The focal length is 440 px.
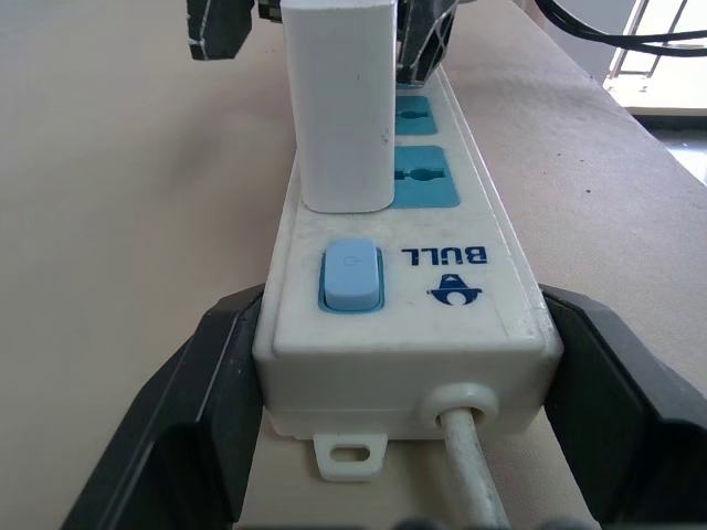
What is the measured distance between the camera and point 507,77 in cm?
27.0

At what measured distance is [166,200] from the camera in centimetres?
17.0

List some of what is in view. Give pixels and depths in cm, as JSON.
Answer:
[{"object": "power strip", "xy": [442, 277], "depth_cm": 9.1}]

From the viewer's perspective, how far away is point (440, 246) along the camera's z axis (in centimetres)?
9.8

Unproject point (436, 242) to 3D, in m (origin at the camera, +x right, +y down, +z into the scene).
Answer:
(0.019, -0.006, 0.099)

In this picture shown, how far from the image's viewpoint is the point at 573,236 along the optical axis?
6.20 inches

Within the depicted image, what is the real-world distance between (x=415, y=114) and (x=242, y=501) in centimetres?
13.1

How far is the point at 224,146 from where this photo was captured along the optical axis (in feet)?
0.657

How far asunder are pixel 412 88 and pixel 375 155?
8.6 cm

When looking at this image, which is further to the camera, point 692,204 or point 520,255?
point 692,204

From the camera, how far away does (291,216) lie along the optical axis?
4.38 inches

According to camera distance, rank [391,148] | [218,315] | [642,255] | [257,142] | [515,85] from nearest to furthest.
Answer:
[218,315] → [391,148] → [642,255] → [257,142] → [515,85]

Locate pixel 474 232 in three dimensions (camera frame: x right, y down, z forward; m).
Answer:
(0.028, -0.008, 0.102)

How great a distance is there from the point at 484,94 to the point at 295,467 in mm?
229

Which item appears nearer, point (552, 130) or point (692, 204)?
point (692, 204)

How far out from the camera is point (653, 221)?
0.163 meters

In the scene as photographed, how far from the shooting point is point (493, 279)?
9.0 centimetres

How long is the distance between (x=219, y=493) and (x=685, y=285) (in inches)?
5.91
